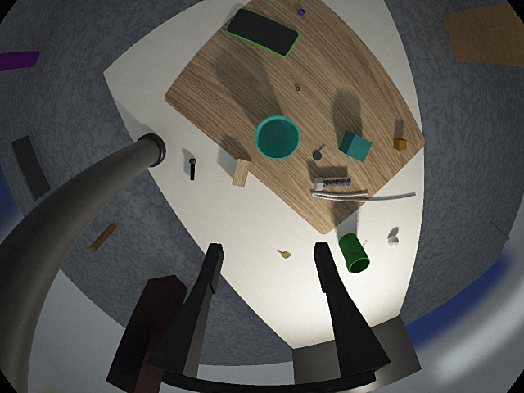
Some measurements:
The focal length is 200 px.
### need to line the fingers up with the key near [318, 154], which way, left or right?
Right

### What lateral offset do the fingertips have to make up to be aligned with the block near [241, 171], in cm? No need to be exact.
Left: 6 centimetres

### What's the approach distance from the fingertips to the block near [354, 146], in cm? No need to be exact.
Approx. 31 centimetres

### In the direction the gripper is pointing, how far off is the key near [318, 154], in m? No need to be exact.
Approx. 0.36 metres

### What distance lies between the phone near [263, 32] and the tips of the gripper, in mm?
Approx. 437 millimetres

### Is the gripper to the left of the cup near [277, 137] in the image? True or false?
True

